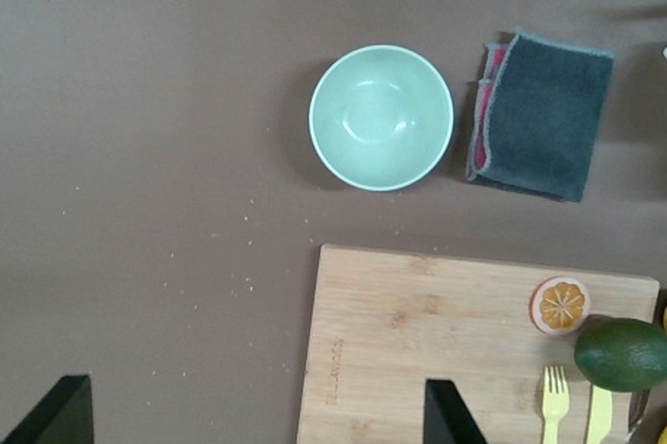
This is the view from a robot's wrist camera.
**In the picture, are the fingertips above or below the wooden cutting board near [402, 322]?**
The fingertips appear below the wooden cutting board near [402, 322] in the picture.

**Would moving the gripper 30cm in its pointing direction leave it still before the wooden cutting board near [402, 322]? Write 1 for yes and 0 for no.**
1

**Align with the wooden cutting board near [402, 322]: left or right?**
Going by the photo, right.

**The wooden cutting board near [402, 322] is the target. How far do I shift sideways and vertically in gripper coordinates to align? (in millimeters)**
Shift 110mm right and 110mm down.

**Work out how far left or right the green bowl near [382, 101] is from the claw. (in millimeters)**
That's 86mm right.

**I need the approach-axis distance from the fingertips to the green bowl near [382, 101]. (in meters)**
0.350m more.

